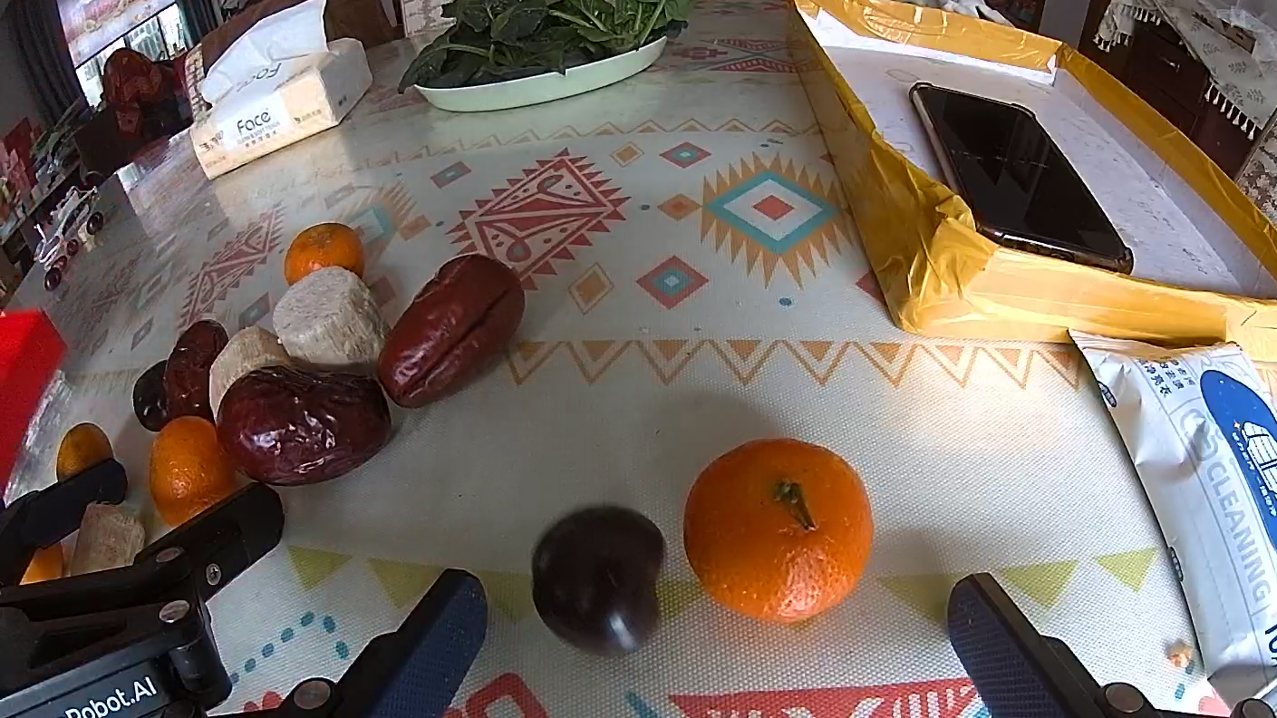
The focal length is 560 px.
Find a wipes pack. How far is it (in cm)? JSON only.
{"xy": [1190, 462], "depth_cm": 11.0}
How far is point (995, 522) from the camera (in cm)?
12.3
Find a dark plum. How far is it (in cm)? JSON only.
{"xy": [596, 565], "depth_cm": 9.8}
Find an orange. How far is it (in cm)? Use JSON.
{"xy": [778, 516], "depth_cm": 9.3}
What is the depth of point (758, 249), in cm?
18.3
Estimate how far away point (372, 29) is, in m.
0.59
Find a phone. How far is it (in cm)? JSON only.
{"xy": [1020, 184], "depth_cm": 19.6}
